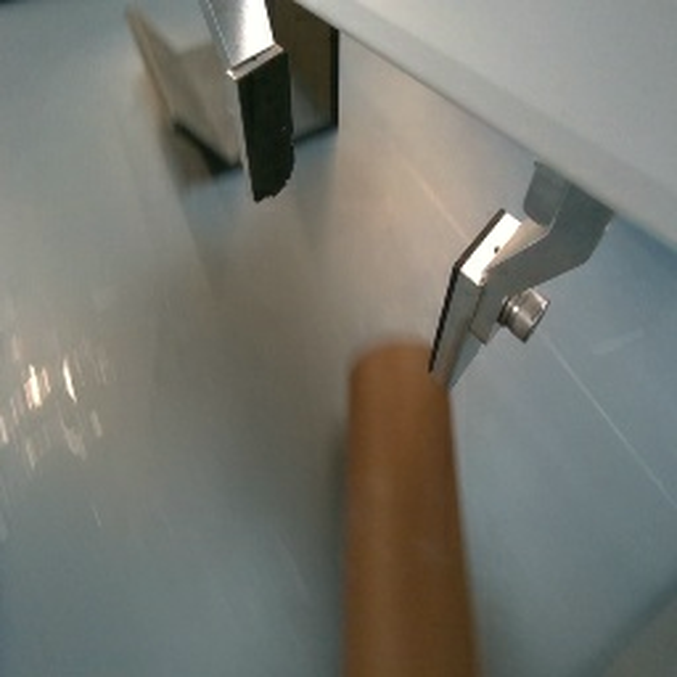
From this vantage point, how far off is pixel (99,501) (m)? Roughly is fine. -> 0.16 m
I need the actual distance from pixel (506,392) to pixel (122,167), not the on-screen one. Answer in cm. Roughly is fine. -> 25 cm
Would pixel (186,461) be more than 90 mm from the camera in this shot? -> Yes
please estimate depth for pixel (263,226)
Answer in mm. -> 237 mm
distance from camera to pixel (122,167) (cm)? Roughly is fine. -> 26 cm
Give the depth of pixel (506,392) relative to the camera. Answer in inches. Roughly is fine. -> 7 in
